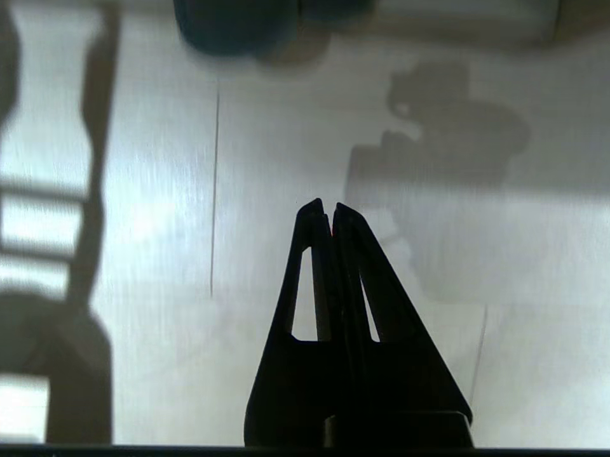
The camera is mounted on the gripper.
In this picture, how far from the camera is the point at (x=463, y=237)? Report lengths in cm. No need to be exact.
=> 41
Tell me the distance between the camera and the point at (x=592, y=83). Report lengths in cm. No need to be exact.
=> 39
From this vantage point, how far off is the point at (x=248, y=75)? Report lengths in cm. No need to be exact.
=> 37
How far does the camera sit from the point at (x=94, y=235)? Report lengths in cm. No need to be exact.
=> 39
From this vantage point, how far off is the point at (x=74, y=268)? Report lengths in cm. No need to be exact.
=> 40
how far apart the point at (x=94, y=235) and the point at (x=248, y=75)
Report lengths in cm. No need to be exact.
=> 21
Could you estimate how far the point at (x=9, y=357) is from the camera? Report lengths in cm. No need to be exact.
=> 41
